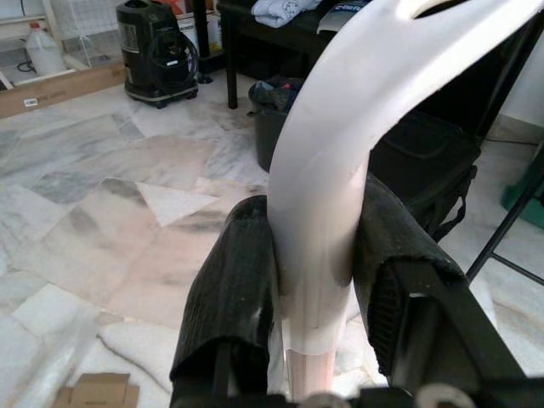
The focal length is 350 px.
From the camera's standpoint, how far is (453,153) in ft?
3.170

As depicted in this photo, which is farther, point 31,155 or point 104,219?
point 31,155

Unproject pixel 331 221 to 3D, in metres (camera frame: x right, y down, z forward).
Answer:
(0.012, 0.005, 0.067)

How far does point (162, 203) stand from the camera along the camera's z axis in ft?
3.574

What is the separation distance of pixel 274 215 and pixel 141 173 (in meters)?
1.224

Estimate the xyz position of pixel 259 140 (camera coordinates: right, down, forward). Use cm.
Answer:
(-4.6, -20.2, 118.1)

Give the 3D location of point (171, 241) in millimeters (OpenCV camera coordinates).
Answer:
(-294, 124, 978)

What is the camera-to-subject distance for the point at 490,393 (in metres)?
0.077

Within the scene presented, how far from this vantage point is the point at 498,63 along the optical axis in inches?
38.50

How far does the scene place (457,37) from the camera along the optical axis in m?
0.086

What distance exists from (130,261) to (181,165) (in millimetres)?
437

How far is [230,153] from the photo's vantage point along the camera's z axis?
1314mm

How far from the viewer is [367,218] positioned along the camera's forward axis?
73 mm

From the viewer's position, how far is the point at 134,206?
1.074m

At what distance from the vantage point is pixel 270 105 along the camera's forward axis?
3.542ft

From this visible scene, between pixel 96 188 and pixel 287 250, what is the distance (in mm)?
1213

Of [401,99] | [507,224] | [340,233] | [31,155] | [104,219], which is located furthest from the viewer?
[31,155]

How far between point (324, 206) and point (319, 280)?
0.067ft

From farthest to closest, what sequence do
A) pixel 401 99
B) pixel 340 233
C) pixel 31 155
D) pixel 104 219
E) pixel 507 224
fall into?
pixel 31 155
pixel 104 219
pixel 507 224
pixel 401 99
pixel 340 233

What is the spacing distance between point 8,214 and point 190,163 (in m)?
0.579

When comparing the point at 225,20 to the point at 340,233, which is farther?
the point at 225,20

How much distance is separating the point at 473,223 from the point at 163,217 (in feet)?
3.243
